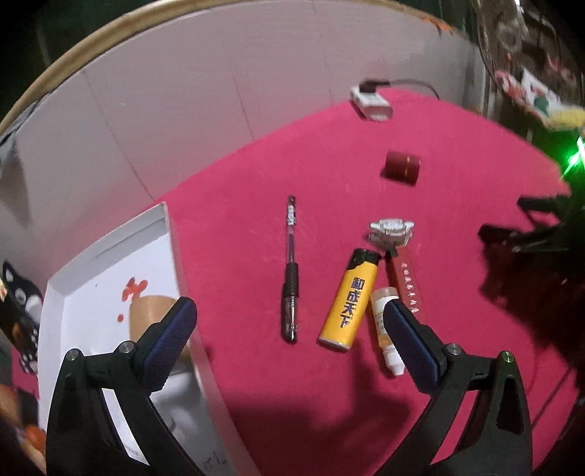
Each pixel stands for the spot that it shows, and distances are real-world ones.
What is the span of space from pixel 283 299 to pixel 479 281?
0.174 m

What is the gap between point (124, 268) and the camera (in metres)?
0.227

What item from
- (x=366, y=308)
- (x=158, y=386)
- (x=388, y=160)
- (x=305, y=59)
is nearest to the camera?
(x=158, y=386)

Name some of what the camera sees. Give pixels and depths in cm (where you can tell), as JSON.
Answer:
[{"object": "silver charm", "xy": [391, 230], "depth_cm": 17.7}, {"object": "white box", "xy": [110, 263], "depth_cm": 23.0}, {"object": "small white dropper bottle", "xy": [386, 330]}, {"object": "black pen", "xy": [291, 271], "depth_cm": 18.1}, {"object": "yellow lighter", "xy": [350, 300], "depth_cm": 15.0}, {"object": "red flat tag", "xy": [404, 284], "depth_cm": 14.8}]

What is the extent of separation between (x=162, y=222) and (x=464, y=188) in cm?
36.8

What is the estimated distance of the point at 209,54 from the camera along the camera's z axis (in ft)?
0.741

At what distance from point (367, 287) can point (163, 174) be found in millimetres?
317

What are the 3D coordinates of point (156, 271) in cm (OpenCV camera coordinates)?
(-14.5, 3.5, 21.4)

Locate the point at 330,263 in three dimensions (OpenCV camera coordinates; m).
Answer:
(0.036, 0.020, 0.187)

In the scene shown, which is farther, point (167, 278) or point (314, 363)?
point (167, 278)

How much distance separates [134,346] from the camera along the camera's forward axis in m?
0.064

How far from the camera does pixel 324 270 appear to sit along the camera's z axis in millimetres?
185

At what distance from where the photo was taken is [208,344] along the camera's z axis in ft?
0.524

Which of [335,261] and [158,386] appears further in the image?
[335,261]

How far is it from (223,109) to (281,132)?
0.361ft

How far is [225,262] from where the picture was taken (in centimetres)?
20.8

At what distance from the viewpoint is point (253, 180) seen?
28.3cm

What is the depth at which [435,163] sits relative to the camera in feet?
0.793
